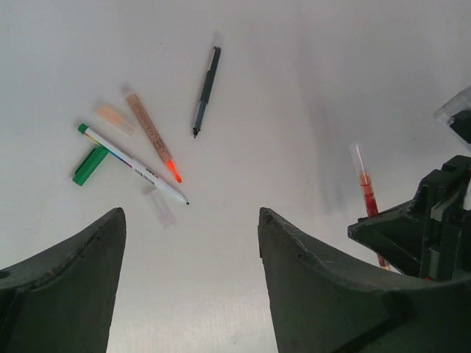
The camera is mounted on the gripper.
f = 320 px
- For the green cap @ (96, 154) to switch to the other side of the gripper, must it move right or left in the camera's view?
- Right.
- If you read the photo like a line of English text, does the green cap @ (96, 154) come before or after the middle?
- Before.
